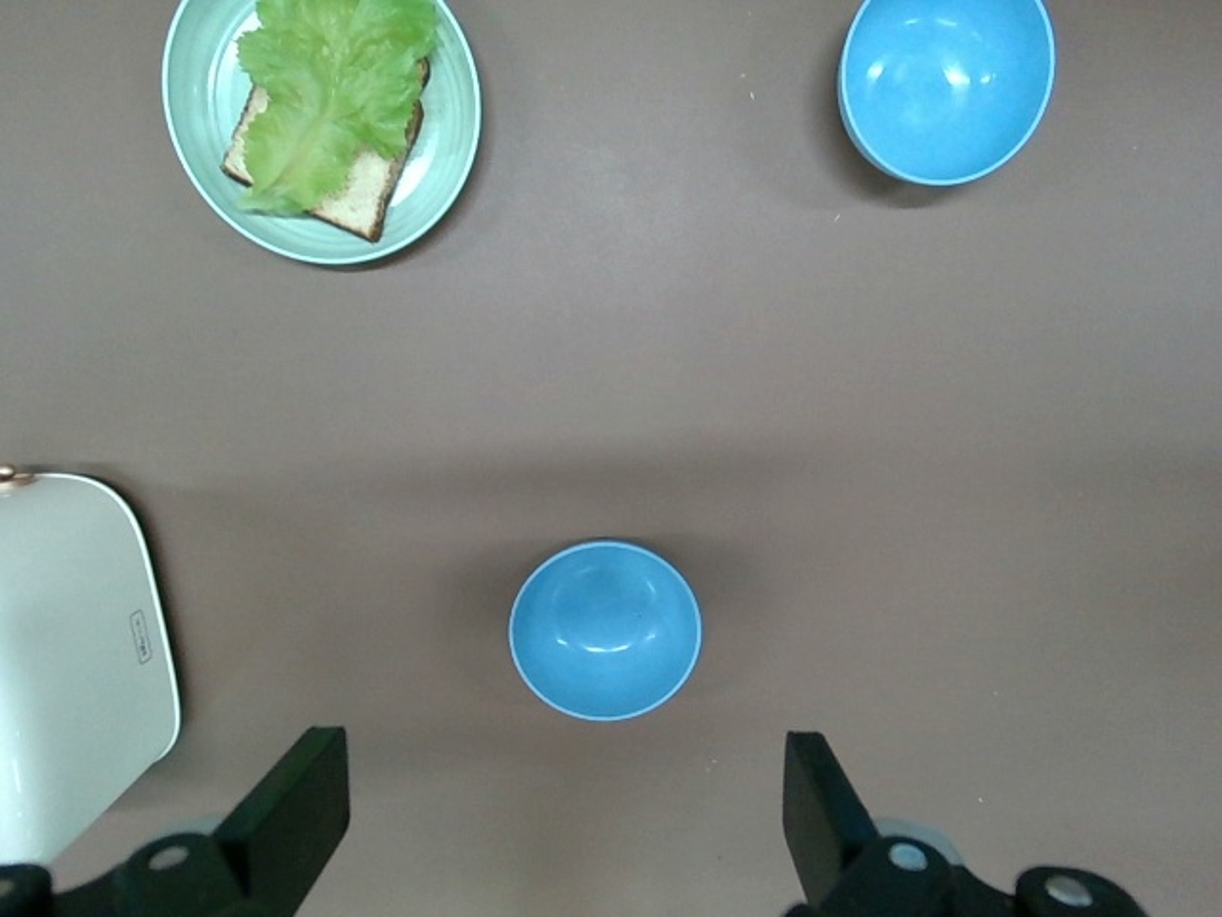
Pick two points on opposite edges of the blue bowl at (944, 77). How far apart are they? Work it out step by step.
True size ≈ 12.9 cm
Edges: (839, 92), (1051, 92)
Size in the image = 1051 - 839 = 212 px
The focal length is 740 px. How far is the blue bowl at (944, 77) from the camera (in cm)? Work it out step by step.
Distance from the camera = focal length · true size / size in the image = 740 · 12.9 / 212 = 45.0 cm
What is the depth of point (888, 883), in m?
0.098
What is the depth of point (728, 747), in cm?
59.8
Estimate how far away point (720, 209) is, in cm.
51.2
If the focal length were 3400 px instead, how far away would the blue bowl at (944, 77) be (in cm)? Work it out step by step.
Distance from the camera = focal length · true size / size in the image = 3400 · 12.9 / 212 = 206.9 cm
